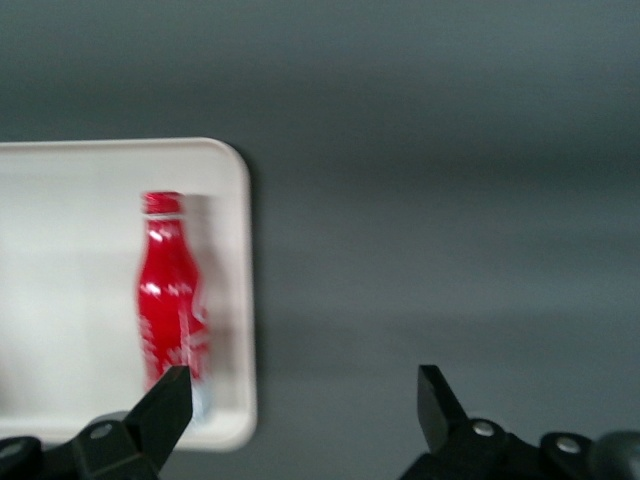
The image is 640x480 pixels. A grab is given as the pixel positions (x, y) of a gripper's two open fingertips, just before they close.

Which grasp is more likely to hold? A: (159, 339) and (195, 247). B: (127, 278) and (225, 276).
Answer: B

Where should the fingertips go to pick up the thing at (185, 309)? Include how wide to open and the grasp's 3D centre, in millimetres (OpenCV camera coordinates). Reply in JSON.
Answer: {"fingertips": [[127, 291], [227, 297]], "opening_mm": 88, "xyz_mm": [-126, 46, 329]}

